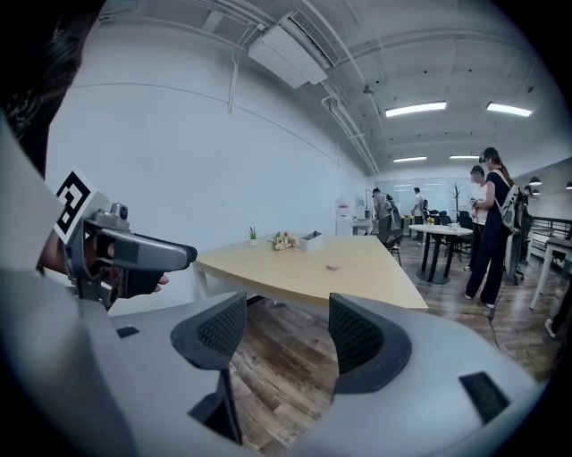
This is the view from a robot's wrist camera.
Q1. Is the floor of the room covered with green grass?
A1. No, it is not.

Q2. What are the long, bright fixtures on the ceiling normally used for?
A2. Lighting the room.

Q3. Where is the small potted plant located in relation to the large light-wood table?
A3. The small potted plant is on the large light-wood table.

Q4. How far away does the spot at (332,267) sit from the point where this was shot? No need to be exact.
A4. 474mm.

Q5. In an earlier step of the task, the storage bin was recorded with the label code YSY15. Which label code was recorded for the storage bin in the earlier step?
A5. YSY15

